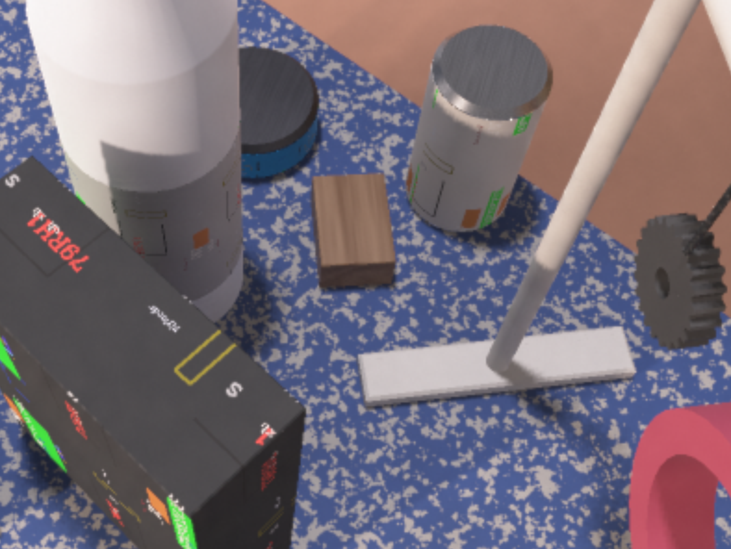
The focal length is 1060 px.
nearest to cam (the gear at (679, 282)|the block at (351, 230)) - the gear
dist the surface at (574, 154) to the gear at (679, 282) - 120.7 centimeters
depth of the surface at (438, 84) - 58.0 centimeters
